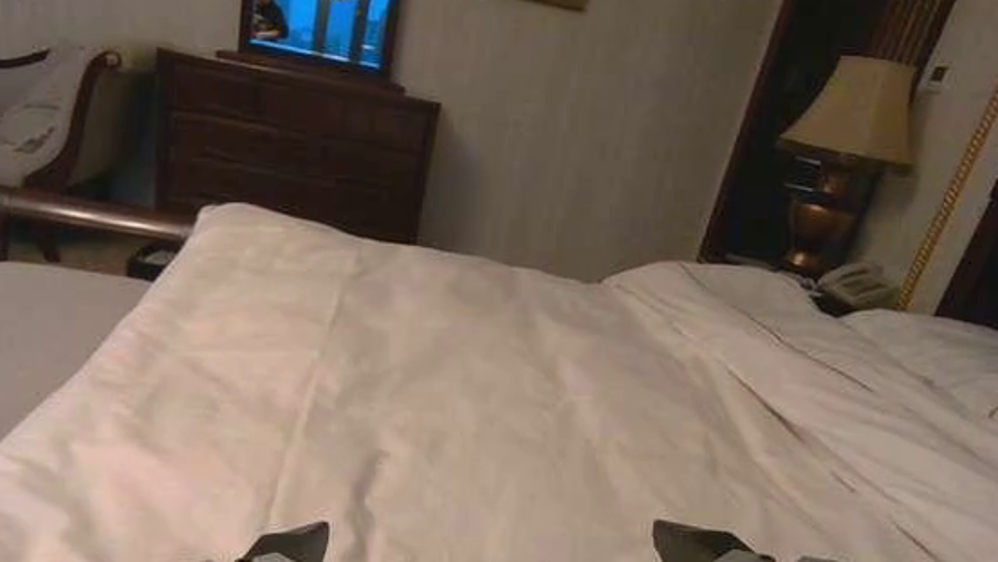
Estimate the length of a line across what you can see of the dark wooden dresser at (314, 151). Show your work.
Actual span ≈ 112.3 cm
Edges: (159, 129), (426, 168)
Span in the image = √((426 − 159)² + (168 − 129)²) = 270 px
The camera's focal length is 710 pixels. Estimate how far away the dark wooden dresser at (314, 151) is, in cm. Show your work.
Distance from the camera = focal length × actual span / span in the image = 710 × 112.3 / 270 = 295.3 cm
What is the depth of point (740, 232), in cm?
359.9
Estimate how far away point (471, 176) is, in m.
3.621
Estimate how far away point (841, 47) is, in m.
3.116
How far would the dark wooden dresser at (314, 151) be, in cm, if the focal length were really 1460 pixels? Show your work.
Distance from the camera = focal length × actual span / span in the image = 1460 × 112.3 / 270 = 607.3 cm
